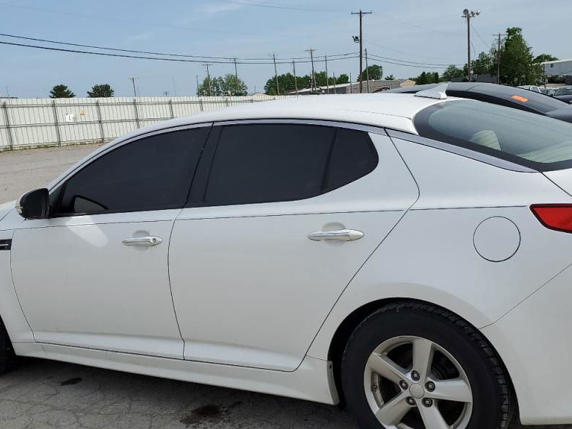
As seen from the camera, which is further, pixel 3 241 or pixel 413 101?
pixel 3 241

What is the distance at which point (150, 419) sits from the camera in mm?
3779

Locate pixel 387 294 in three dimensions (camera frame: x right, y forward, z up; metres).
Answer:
(0.41, 2.86, -0.33)

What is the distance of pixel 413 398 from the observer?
2.91m

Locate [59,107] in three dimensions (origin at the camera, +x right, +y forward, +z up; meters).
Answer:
(-13.34, 42.98, 6.24)

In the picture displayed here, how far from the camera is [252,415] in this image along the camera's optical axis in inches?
147

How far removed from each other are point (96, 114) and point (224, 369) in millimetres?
43532

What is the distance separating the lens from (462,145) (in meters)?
2.97

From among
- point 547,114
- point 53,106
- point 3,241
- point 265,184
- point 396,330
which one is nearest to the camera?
point 396,330

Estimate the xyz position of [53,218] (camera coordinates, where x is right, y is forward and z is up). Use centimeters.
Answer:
(-132, 409, -3)

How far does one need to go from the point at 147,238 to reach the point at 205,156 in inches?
20.0

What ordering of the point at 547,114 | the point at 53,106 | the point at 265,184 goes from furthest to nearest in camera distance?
1. the point at 53,106
2. the point at 547,114
3. the point at 265,184

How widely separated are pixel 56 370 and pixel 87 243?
1.26 meters

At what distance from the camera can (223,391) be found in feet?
13.4

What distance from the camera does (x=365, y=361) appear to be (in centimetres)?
297

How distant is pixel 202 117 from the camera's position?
3795 millimetres

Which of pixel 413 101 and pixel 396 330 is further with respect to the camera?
pixel 413 101

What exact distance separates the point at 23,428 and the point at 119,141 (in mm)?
1645

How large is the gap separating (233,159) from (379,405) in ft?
4.56

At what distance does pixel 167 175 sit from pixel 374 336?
1468 millimetres

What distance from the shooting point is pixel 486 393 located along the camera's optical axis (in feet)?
8.89

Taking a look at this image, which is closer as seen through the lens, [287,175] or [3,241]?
[287,175]

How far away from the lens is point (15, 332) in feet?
14.2
